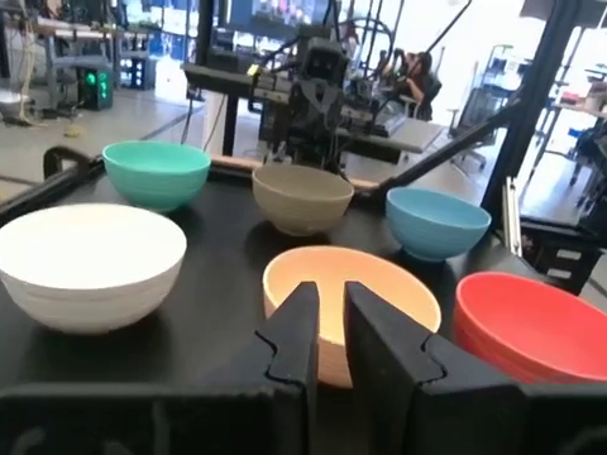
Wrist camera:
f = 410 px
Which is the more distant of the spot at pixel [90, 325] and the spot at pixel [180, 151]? the spot at pixel [180, 151]
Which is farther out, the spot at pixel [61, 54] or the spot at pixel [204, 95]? the spot at pixel [61, 54]
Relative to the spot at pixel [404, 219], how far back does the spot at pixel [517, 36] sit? approximately 3512 mm
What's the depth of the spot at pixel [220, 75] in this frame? approximately 1182 mm
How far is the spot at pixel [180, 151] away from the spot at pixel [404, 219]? approximately 357 mm
